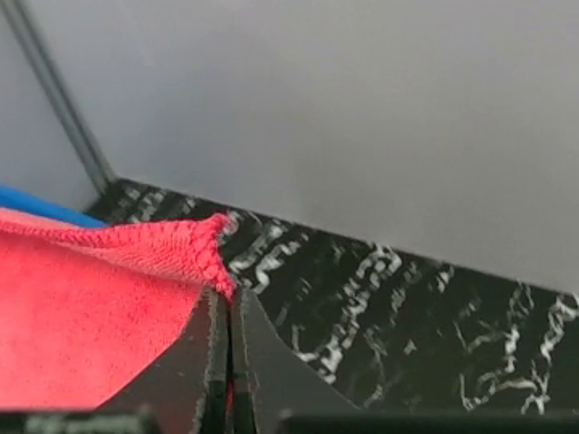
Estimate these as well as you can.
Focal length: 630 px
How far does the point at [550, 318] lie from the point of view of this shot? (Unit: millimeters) 685
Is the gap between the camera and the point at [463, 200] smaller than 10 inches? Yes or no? No
